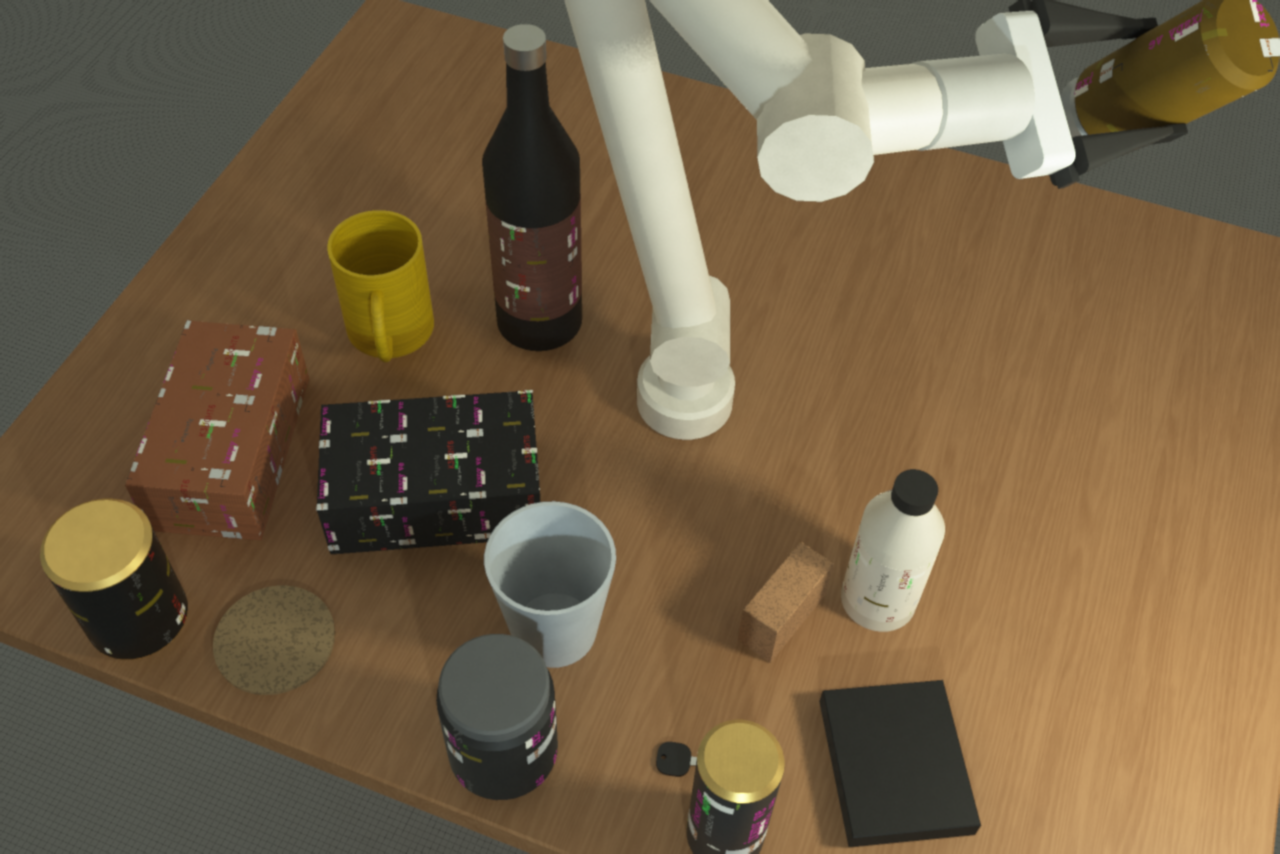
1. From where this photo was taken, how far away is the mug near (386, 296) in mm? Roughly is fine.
1098 mm.
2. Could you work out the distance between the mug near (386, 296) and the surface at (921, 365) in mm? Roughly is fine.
461 mm.
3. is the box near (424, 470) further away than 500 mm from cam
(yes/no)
Yes.
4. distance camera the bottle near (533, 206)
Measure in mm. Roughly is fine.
1029 mm.
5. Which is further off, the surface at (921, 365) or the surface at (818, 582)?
The surface at (921, 365).
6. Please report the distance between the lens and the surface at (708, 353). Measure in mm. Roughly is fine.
1032 mm.
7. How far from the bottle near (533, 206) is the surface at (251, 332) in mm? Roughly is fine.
257 mm.
